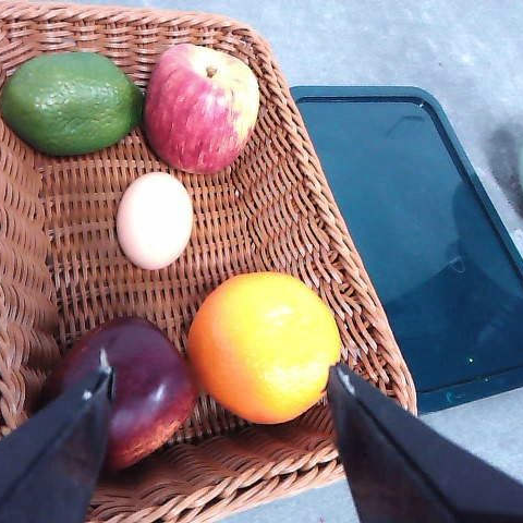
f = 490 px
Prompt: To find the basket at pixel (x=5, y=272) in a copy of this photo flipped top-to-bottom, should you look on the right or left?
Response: left

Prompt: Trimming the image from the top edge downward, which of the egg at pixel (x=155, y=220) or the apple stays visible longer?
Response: the egg

